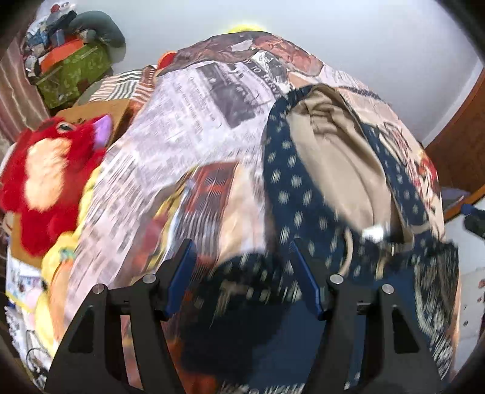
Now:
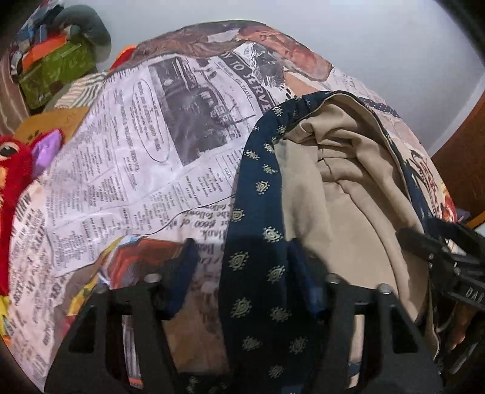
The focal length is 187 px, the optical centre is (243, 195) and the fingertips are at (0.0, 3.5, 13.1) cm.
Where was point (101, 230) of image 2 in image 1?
[181, 164]
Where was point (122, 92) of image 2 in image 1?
[180, 85]
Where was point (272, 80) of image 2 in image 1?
[279, 78]
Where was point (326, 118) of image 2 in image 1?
[313, 99]
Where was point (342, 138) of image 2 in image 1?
[324, 109]
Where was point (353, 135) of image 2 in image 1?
[329, 107]
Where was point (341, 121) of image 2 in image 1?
[322, 100]
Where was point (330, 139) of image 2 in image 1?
[317, 110]
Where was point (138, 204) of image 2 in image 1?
[205, 149]
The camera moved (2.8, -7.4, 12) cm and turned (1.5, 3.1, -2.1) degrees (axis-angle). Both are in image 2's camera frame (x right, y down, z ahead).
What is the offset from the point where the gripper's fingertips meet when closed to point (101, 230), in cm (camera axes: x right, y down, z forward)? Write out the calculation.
Same point in image 1: (181, 164)
Lens distortion: too large to triangulate
Depth by eye ≈ 12.8 cm
Right of the camera ≈ -12.6 cm
Down from the camera ≈ 3.1 cm
Offset = (right, down, depth) - fingertips = (-12.6, 3.1, 12.8) - (0.0, 3.5, 13.1) = (-12.6, -0.4, -0.3) cm
Between the fingers? no
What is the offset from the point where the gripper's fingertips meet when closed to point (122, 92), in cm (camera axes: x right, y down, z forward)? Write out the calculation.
Same point in image 1: (180, 85)
Lens distortion: too large to triangulate
Depth by eye ≈ 17.8 cm
Right of the camera ≈ -15.9 cm
Down from the camera ≈ -13.4 cm
Offset = (right, down, depth) - fingertips = (-15.9, -13.4, 17.8) - (0.0, 3.5, 13.1) = (-15.9, -16.9, 4.7) cm
Between the fingers? no
